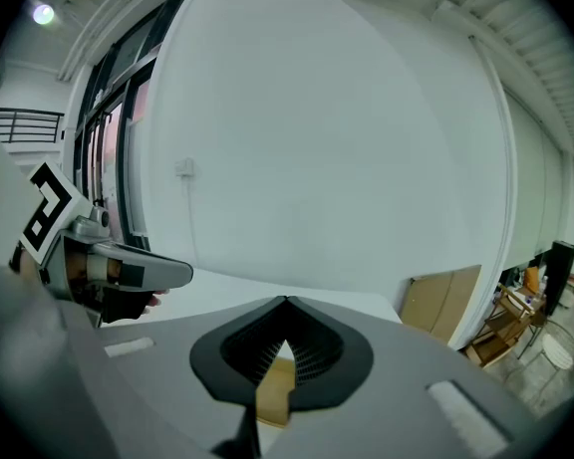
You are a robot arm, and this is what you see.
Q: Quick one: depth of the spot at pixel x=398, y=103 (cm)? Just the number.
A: 41
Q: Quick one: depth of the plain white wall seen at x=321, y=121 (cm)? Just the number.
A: 49
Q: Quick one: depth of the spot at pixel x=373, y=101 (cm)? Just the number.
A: 43
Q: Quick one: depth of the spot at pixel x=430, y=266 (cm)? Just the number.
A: 55
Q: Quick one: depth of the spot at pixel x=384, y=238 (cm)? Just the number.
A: 56
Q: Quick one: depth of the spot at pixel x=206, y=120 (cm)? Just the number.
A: 55
